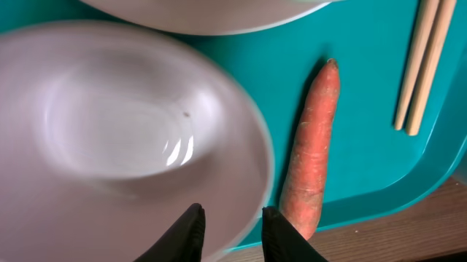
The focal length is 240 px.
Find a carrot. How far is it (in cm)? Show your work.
Pixel: (300, 204)
Opposite edges: (294, 145), (327, 150)
Size in pixels = √((327 − 294)² + (150 − 145)²) = 33 px
Actual size ≈ 1.9 cm
Depth = focal length × actual size ÷ size in pixels = 240 × 1.9 ÷ 33 = 13.8 cm
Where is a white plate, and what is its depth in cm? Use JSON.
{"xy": [135, 141], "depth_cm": 13.0}
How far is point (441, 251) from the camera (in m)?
0.278
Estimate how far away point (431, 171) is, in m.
0.178
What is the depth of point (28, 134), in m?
0.111
